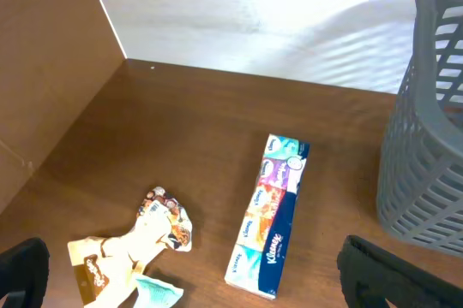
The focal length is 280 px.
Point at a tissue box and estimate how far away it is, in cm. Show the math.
Location: (258, 257)
Edge pixels: (248, 208), (291, 221)
Span in the image = √((291 - 248)² + (221 - 208)²) = 45 px
Actual span ≈ 6.8 cm
Depth = focal length · actual span / span in the image = 280 · 6.8 / 45 = 42.3 cm
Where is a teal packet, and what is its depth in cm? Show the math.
Location: (161, 294)
Edge pixels: (138, 290), (183, 290)
Span in the image = 183 - 138 = 45 px
Actual span ≈ 6.9 cm
Depth = focal length · actual span / span in the image = 280 · 6.9 / 45 = 42.9 cm
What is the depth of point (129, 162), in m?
0.611
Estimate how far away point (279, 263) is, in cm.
39.4
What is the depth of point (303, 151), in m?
0.485
